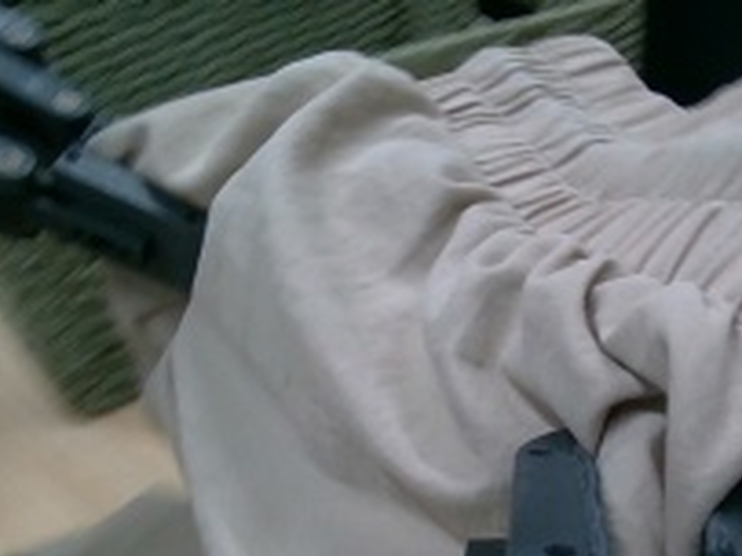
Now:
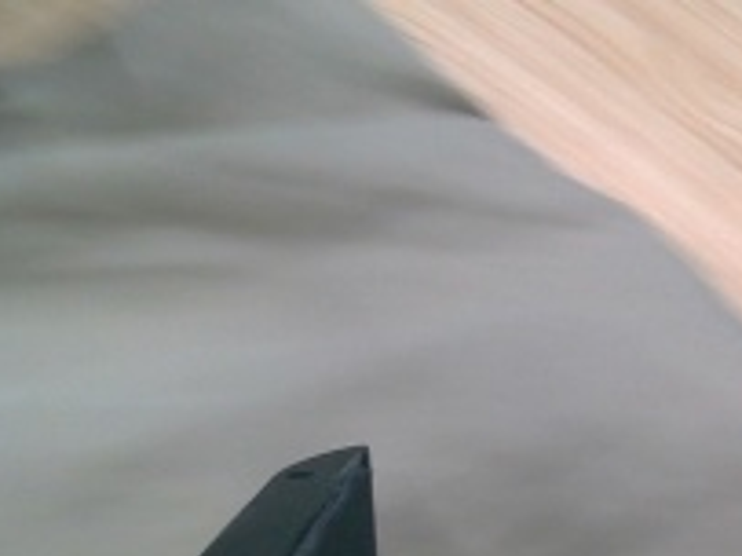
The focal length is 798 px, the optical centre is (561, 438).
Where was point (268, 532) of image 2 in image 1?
on the gripper
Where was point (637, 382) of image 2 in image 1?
out of view
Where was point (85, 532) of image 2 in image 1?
out of view
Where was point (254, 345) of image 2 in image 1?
out of view
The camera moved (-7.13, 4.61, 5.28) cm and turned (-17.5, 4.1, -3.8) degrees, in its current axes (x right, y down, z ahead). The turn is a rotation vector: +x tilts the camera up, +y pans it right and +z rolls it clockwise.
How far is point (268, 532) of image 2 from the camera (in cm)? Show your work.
Match in image 1: it moves with the camera, so can't triangulate
Depth: about 7.8 cm
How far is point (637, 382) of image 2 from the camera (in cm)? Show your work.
Match in image 1: out of view, so can't triangulate
Depth: about 20.6 cm
